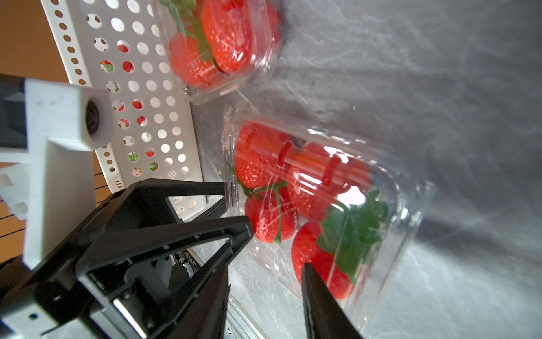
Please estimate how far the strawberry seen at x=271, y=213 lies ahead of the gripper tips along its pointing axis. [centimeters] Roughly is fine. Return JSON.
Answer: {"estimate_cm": 3}
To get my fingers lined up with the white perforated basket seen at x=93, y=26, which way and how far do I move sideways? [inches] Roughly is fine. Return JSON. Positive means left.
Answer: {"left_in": 5}
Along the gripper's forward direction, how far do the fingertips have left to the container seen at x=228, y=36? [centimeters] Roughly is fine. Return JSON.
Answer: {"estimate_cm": 5}
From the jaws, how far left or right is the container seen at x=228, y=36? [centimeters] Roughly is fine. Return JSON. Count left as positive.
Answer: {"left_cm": 2}
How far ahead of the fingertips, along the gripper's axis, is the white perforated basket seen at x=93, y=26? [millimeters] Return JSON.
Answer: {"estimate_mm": 113}
